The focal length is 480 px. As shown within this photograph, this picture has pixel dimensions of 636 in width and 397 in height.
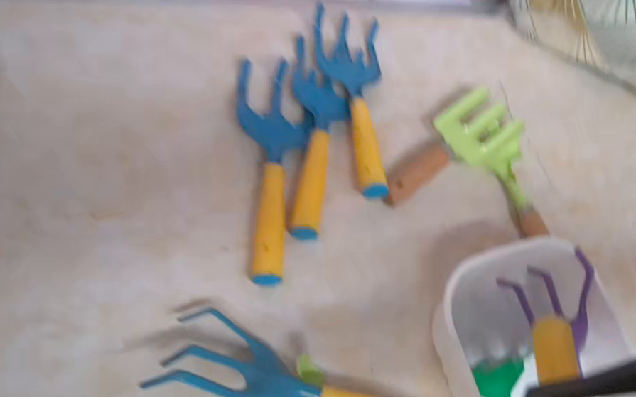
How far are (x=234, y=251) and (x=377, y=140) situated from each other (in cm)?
18.4

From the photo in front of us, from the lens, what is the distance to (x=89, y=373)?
0.38m

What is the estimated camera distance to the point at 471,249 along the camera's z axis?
470 mm

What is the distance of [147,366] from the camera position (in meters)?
0.38

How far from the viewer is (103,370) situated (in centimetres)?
37.9

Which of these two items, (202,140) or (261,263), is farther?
(202,140)

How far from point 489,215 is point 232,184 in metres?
0.26

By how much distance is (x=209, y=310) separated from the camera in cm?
39.7

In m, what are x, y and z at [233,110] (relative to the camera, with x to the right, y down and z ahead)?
(-0.076, -0.079, 0.499)

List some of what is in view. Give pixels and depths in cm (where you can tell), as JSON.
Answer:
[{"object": "storage box", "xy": [454, 319]}, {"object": "blue rake", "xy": [287, 385], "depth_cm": 35.9}]

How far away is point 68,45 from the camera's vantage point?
49.9 cm

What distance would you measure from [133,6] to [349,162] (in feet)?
0.84

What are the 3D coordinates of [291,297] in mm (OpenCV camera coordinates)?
(-19, 81, 421)

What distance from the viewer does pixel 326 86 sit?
518 mm

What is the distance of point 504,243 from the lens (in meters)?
0.48

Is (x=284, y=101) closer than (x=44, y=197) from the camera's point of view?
No

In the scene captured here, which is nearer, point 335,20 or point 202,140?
point 202,140

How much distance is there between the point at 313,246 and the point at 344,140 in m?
0.12
